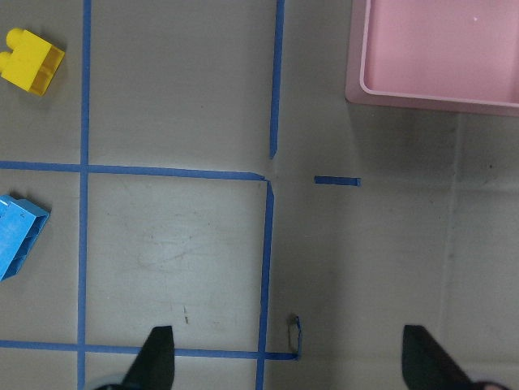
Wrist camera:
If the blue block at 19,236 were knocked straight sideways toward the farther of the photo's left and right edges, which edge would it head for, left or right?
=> right
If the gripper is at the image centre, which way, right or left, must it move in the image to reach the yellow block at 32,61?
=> left
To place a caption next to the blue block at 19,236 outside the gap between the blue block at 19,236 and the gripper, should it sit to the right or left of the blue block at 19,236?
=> left
